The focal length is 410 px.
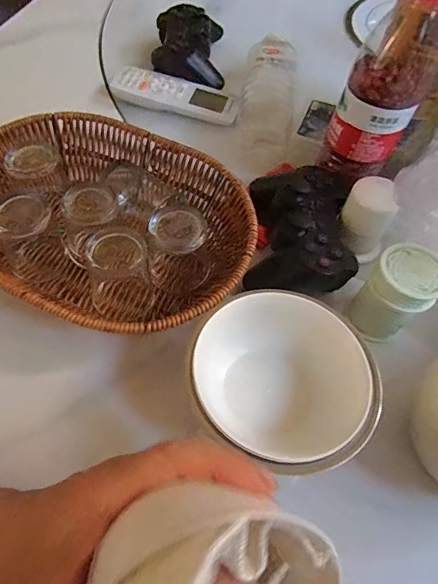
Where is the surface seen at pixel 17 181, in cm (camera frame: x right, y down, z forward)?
(-20.6, -11.1, 40.0)

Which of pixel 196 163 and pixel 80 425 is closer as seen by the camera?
pixel 80 425

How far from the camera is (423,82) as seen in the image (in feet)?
1.168

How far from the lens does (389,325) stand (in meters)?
0.357

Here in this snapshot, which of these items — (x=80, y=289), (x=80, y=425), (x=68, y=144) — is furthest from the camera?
(x=68, y=144)

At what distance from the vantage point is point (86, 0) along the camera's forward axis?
68.3cm

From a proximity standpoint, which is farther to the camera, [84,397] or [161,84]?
[161,84]

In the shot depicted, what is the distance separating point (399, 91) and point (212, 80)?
0.849 feet

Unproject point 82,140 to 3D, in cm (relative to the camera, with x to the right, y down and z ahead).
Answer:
(-14.0, -15.2, 40.9)

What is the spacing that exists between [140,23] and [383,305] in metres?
0.576

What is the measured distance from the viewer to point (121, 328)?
27.7 cm

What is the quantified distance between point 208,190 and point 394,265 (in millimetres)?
170

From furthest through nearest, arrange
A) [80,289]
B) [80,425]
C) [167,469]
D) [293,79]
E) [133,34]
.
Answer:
[133,34], [293,79], [80,289], [80,425], [167,469]

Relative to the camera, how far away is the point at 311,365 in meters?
0.321

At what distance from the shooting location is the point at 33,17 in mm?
637

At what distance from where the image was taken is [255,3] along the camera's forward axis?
2.306 ft

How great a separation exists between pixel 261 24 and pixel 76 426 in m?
0.665

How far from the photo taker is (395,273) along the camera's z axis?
32.2 cm

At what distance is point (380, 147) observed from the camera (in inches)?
15.59

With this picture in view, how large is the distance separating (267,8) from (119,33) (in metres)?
0.249

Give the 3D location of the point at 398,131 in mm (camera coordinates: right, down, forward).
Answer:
(153, -138, 386)

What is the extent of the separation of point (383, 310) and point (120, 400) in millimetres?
227

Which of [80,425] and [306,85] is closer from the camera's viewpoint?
[80,425]
